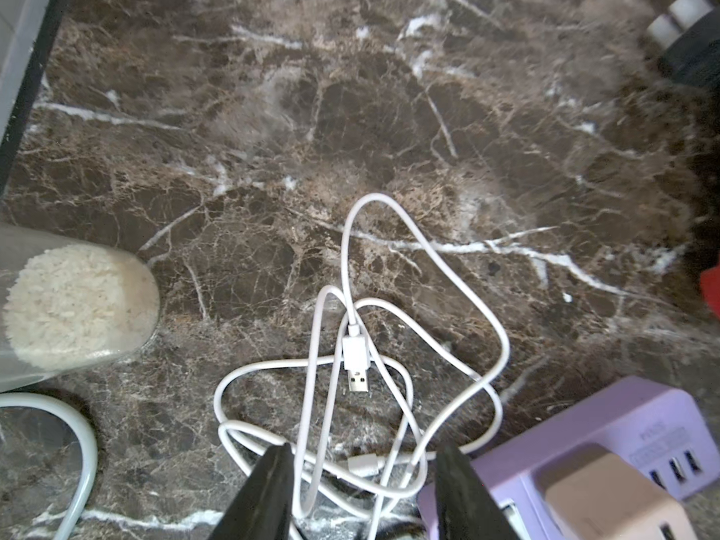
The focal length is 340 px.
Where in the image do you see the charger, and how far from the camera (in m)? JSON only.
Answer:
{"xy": [612, 514], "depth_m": 0.136}

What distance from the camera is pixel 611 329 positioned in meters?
0.211

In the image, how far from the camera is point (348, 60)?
0.729ft

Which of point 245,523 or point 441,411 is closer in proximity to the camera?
point 245,523

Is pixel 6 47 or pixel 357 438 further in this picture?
pixel 6 47

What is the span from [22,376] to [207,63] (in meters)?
0.190

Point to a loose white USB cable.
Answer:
(356, 352)

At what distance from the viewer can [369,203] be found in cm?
21.5

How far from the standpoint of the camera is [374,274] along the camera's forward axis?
0.694 ft

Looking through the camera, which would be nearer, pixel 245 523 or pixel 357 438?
pixel 245 523

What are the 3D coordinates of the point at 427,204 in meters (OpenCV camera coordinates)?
(0.044, -0.039, 0.216)

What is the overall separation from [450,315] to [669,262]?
147mm

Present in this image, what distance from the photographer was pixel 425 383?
207mm

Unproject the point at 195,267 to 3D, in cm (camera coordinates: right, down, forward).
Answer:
(-10.3, -0.1, 20.9)

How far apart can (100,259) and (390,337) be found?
163 millimetres

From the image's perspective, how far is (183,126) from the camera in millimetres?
216

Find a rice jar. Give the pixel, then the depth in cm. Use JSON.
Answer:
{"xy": [67, 306], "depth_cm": 14.5}

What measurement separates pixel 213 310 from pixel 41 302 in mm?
84

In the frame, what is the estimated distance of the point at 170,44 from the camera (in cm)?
22.1

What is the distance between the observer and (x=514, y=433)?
205 mm
